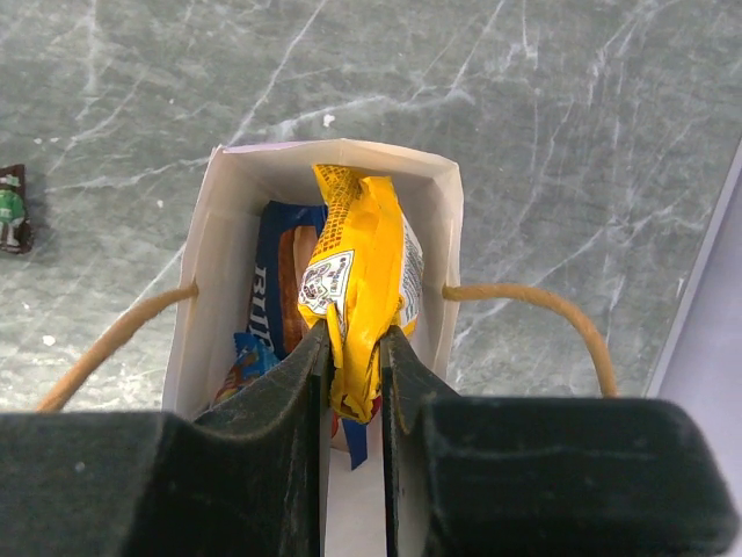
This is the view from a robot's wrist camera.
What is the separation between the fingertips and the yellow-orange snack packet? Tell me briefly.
About 1.8 cm straight-line.
